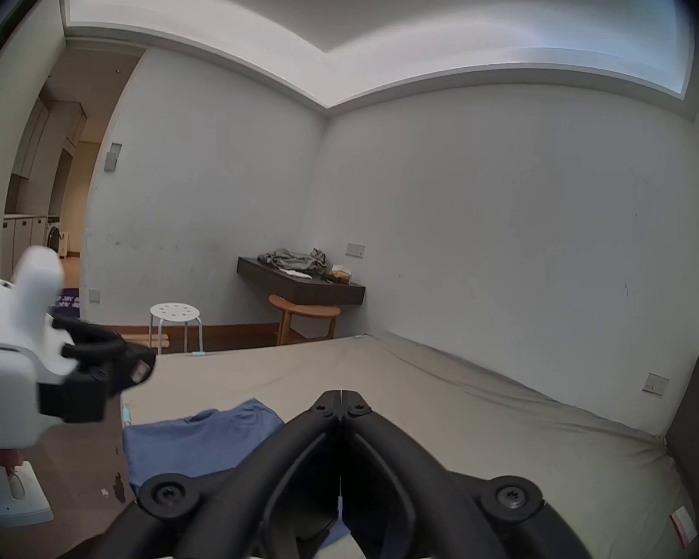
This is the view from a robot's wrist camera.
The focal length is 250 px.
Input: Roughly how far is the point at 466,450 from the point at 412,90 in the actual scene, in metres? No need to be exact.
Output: About 2.26 m.
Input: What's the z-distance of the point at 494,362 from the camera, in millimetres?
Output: About 1195 mm.
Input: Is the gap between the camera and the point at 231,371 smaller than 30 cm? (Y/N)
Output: N
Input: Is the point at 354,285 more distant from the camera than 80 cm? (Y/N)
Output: Y
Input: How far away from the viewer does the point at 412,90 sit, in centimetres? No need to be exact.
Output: The point at 412,90 sits about 159 cm away.
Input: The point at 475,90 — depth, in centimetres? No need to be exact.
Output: Close to 129 cm.
